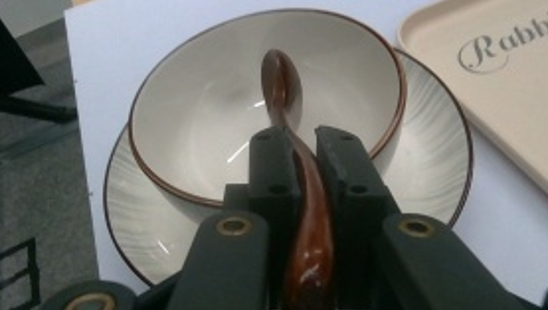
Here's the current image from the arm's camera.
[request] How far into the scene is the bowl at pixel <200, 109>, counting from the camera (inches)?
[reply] 8.8 in from the camera.
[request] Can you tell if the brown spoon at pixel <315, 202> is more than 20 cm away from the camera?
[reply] no
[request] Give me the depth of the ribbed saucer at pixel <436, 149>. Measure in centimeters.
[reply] I'd say 21.0 cm.
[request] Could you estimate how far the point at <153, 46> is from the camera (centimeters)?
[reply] Roughly 35.1 cm.
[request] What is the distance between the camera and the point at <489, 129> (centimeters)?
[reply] Its depth is about 22.6 cm.
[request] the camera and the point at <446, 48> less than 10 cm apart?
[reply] no
